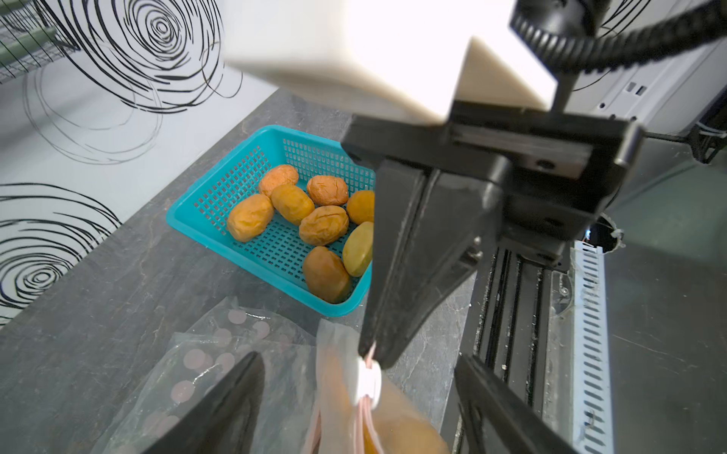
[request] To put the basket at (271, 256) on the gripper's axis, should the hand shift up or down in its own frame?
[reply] Down
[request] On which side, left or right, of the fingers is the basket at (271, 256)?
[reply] Left
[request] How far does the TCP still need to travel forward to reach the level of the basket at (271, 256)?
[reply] 328 mm
